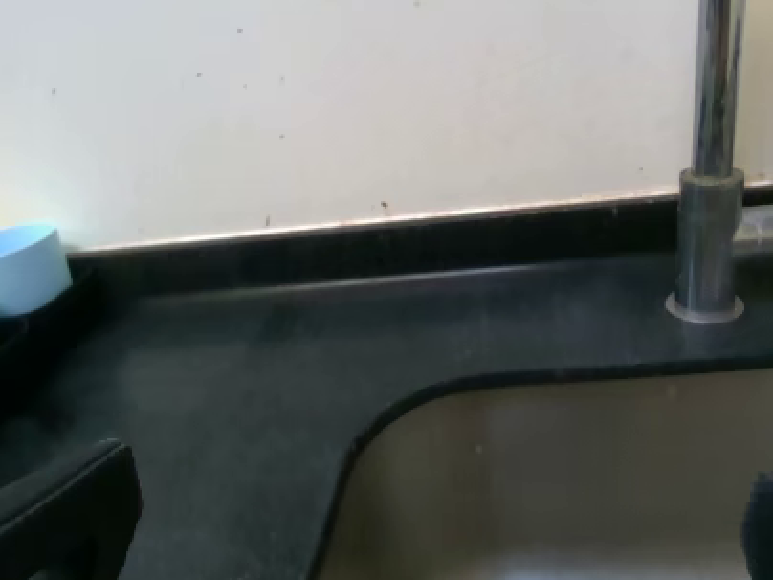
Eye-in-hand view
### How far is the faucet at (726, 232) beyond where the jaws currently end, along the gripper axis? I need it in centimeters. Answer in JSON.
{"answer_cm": 26.9}

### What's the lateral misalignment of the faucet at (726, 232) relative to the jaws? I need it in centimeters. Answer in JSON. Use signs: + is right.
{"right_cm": 15.3}

